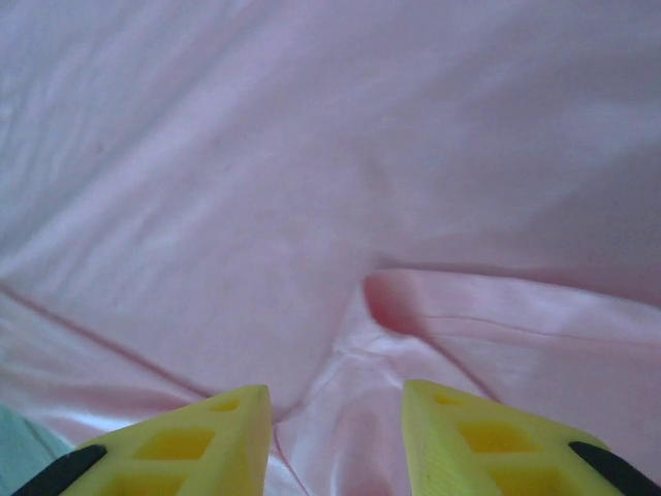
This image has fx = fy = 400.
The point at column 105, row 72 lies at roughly 20.4 cm from the camera.
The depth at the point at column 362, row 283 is 15.0 cm.
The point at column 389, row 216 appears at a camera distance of 14.3 cm.
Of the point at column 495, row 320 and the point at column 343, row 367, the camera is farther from the point at column 343, row 367.
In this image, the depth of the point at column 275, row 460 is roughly 18.8 cm.
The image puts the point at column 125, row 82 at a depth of 19.8 cm.
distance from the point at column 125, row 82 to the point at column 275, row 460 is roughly 19.7 cm
